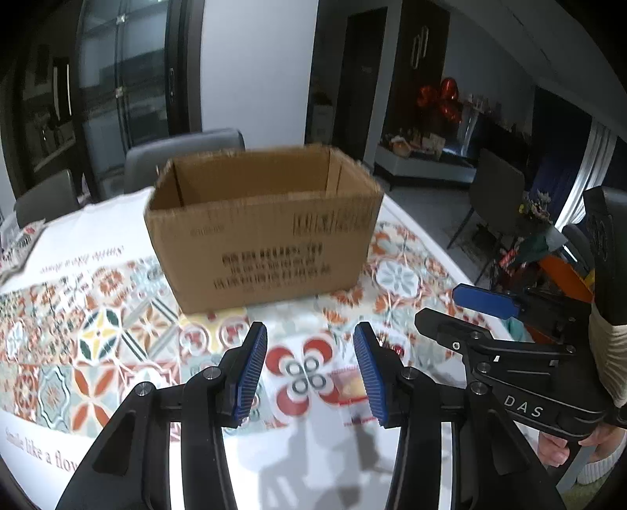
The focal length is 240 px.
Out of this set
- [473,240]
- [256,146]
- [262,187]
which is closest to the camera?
[262,187]

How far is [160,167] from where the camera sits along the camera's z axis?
528mm

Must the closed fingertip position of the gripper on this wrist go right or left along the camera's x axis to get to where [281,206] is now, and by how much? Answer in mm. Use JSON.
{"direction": "left", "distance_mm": 25}

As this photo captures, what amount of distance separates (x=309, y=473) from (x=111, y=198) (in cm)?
178.6

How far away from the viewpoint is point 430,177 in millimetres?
2237

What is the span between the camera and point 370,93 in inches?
84.69

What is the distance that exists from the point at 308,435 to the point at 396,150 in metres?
2.322

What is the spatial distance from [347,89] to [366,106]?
58.0 cm

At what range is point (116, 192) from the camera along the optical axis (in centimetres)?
115.6

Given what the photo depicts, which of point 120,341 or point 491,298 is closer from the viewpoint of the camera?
point 491,298

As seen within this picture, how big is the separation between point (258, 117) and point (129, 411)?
1.381 meters

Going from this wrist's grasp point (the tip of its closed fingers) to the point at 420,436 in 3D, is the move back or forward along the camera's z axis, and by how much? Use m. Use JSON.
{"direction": "back", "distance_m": 0.083}

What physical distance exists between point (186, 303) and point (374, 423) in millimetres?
245

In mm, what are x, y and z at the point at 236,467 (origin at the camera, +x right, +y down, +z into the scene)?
(-69, 186, 159)

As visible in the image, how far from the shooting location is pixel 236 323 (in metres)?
0.274

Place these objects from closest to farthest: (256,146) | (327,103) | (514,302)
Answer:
(514,302) < (256,146) < (327,103)

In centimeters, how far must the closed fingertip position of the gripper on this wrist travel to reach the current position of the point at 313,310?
17.0

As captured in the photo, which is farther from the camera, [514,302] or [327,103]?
[327,103]

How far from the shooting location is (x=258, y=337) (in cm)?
10.6

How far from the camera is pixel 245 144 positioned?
3.930ft

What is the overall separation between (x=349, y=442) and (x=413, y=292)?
0.753 ft

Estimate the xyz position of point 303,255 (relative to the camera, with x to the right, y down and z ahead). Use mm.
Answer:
(-7, -12, 249)

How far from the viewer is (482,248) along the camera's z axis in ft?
5.498

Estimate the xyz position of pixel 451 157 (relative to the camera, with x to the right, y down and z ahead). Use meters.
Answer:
(1.694, -1.310, 2.332)

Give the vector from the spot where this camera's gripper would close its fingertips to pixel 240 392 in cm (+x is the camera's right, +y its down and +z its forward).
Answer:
(-2.4, 0.8, -5.8)

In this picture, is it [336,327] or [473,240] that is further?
[473,240]

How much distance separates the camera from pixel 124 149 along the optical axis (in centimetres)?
99.2
